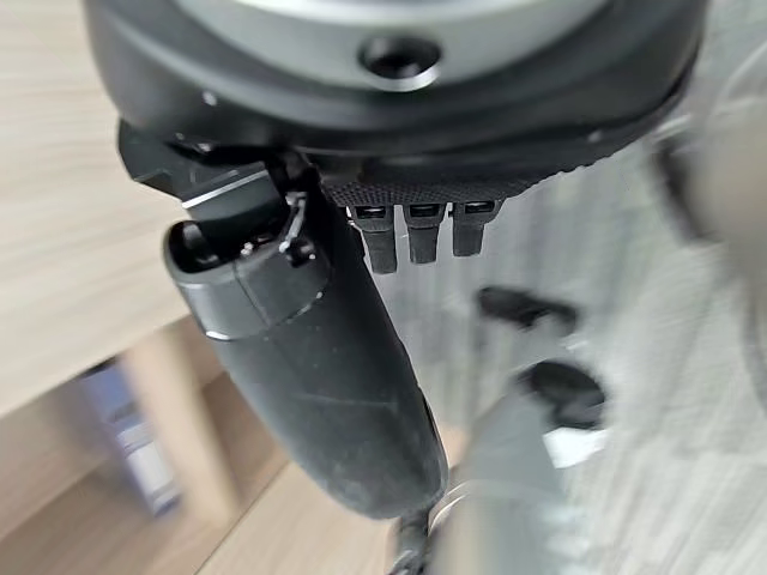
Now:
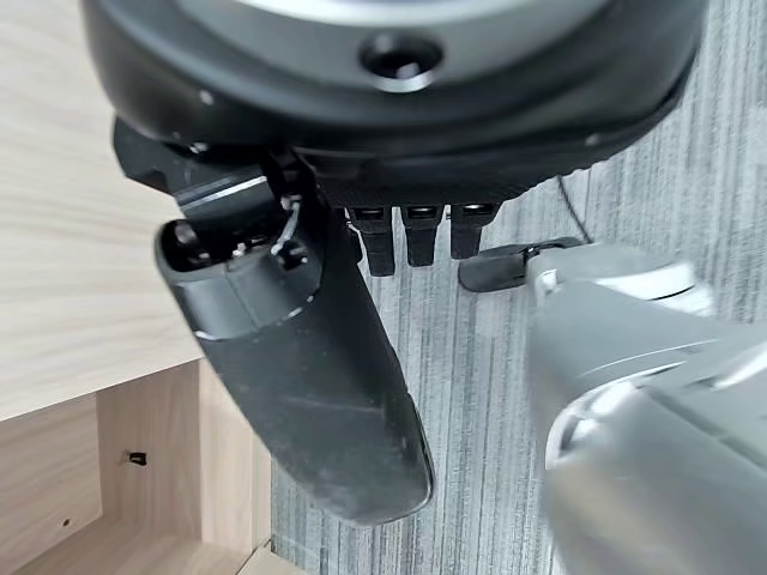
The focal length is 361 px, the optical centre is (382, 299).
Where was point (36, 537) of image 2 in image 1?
[198, 399]
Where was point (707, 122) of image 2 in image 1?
out of view
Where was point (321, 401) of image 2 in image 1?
moved
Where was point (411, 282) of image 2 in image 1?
hidden
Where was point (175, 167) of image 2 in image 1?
on the gripper
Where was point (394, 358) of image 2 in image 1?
on the gripper
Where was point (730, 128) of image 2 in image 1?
out of view
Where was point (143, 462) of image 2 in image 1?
hidden
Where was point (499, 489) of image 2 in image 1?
hidden
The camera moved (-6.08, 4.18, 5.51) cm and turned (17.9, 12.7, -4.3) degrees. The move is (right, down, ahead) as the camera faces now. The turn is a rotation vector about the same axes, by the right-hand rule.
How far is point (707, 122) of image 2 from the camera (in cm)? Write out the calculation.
Same point in image 1: out of view, so can't triangulate
Depth: about 52.1 cm
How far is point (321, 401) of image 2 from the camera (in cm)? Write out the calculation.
Same point in image 1: it moved, so can't triangulate
Depth: about 7.1 cm
